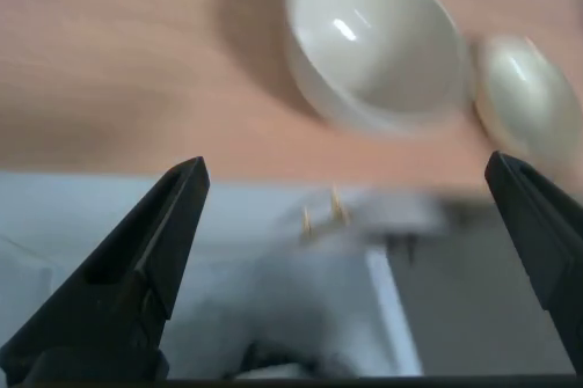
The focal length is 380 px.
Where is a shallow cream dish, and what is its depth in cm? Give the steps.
Position in the image: (527, 96)
Opposite edges: (476, 55), (576, 155)
Size in the image = √((576 - 476)² + (155 - 55)²) = 141 px
Actual size ≈ 13.3 cm
Depth = focal length · actual size / size in the image = 380 · 13.3 / 141 = 35.8 cm
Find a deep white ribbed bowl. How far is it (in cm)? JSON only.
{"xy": [374, 46], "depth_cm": 30.6}
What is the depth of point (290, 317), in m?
1.005
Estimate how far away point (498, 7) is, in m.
0.389
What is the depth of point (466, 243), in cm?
70.2
